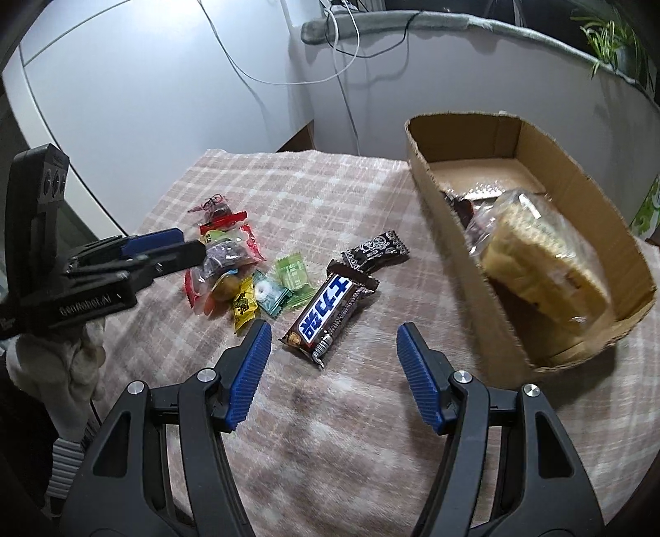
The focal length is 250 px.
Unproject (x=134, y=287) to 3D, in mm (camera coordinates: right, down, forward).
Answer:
(-110, 15, 110)

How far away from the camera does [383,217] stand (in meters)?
0.232

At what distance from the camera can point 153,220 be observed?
319 millimetres

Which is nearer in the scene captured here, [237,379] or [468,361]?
[237,379]

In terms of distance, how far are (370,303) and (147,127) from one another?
0.436 m

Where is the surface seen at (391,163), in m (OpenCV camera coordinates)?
(0.071, -0.116, 0.283)

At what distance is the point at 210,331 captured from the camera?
0.192m

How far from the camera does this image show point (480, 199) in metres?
0.216

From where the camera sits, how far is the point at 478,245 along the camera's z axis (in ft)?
0.393

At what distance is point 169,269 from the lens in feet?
0.456

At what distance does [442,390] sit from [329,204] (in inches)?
8.46

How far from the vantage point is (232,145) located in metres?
0.483

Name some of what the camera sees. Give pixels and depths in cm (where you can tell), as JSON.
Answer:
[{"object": "dark patterned packet", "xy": [378, 250], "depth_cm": 19.9}, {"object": "brown chocolate bar", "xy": [330, 313], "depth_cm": 16.4}, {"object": "cardboard box", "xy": [429, 165]}]

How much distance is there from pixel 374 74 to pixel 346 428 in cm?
69.3

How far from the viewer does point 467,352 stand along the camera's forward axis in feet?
0.482

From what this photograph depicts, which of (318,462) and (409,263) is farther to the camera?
(409,263)

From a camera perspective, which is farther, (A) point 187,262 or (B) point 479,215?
(A) point 187,262

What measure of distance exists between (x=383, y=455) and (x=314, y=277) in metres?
0.144
